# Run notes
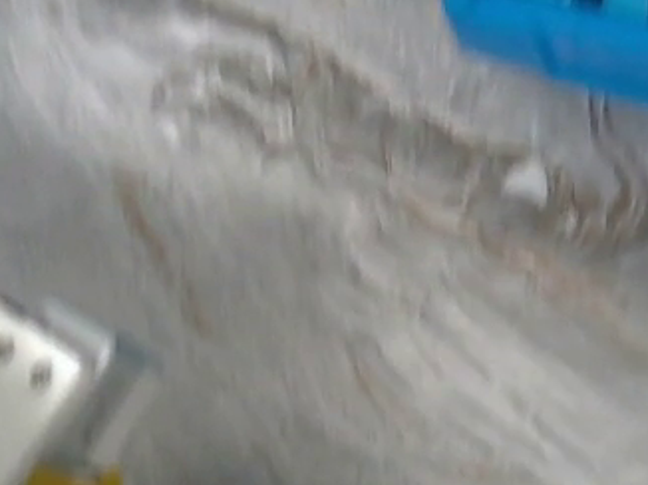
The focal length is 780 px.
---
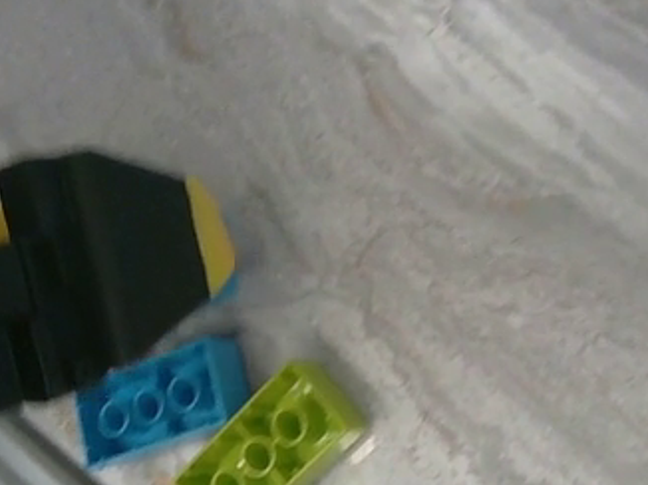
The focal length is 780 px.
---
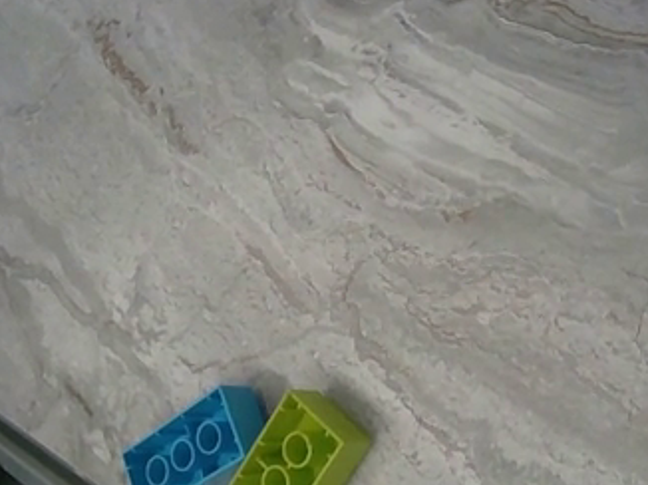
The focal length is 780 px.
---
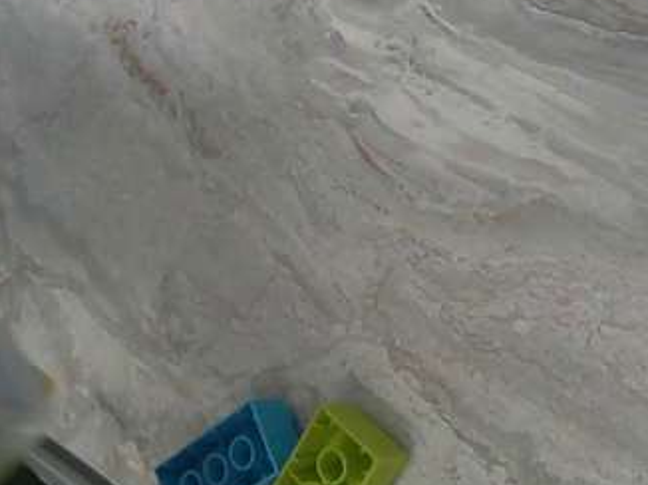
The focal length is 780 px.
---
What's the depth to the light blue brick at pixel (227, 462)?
The camera is separated from the light blue brick at pixel (227, 462) by 30.1 cm.
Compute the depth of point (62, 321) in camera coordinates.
From the viewpoint of this photo, point (62, 321) is 42.0 cm away.
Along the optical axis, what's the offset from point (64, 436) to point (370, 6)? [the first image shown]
The depth gap between point (64, 436) and the farther point (370, 6) is 19.7 cm.
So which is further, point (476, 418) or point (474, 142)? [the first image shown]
Checking point (476, 418) against point (474, 142), the farther from the camera turns out to be point (474, 142).
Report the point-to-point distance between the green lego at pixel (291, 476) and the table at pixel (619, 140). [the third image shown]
The Euclidean distance from the green lego at pixel (291, 476) to the table at pixel (619, 140) measures 16.3 cm.
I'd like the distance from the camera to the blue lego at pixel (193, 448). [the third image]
The range from the camera to the blue lego at pixel (193, 448) is 30.8 cm.
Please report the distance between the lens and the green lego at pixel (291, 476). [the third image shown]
From where the picture was taken, the green lego at pixel (291, 476) is about 27.9 cm away.
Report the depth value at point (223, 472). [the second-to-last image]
Seen from the camera, point (223, 472) lies at a depth of 29.6 cm.
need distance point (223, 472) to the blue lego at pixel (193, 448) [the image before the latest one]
The distance separating point (223, 472) and the blue lego at pixel (193, 448) is roughly 1.9 cm.
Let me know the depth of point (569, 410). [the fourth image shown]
Along the camera's viewing axis, point (569, 410) is 24.1 cm out.
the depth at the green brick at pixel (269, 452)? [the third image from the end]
The depth of the green brick at pixel (269, 452) is 26.5 cm.
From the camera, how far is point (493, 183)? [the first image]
Relative to the camera, point (493, 183) sits at a depth of 34.3 cm.
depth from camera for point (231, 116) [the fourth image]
The distance between the lens and point (231, 116) is 36.0 cm.
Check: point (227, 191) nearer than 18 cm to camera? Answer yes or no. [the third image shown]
no
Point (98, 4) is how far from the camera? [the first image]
The camera is separated from point (98, 4) by 50.2 cm.
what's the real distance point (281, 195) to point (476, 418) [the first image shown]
As the crow flies, point (281, 195) to point (476, 418) is 14.9 cm.
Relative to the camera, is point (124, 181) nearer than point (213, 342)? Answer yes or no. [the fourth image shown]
no
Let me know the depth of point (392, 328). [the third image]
The distance between the lens and point (392, 328) is 29.0 cm.
